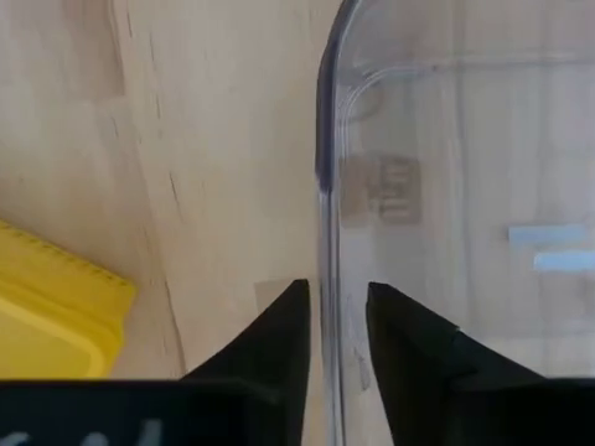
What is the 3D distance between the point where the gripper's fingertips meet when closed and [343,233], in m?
0.098

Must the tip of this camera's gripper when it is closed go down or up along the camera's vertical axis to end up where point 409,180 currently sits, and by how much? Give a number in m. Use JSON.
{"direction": "up", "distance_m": 0.041}

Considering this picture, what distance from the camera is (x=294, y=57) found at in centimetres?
19.6

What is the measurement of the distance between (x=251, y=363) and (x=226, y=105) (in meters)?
0.164

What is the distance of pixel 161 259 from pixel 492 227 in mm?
179

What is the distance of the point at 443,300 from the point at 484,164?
2.98 inches

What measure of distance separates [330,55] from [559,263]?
163 mm

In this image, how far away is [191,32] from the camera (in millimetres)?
193

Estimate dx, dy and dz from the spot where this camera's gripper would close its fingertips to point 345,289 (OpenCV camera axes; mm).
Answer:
(13, 16, 104)

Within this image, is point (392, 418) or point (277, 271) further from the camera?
point (277, 271)

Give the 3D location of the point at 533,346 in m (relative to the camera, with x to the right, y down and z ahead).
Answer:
(0.134, 0.070, 0.223)

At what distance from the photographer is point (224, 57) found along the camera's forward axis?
19.6 centimetres

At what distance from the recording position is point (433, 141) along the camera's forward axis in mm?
196

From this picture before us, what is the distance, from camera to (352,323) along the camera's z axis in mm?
218

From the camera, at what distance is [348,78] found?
18.9cm

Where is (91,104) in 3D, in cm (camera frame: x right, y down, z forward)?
(-10.3, -5.9, 20.1)

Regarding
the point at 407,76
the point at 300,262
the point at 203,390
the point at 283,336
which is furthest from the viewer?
the point at 300,262

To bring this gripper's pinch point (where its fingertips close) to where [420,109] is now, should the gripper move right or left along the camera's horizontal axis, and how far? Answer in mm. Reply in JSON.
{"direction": "right", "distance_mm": 47}

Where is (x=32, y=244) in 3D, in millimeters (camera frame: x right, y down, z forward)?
(-134, 11, 204)

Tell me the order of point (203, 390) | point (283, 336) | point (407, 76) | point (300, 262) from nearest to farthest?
point (203, 390), point (283, 336), point (407, 76), point (300, 262)

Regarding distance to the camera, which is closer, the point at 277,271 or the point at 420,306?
the point at 420,306

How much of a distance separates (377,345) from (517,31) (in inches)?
6.92

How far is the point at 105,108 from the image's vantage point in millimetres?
202

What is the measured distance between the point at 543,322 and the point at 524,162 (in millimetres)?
91

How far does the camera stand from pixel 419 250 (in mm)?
211

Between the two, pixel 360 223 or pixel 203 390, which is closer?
pixel 203 390

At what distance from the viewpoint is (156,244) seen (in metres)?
0.220
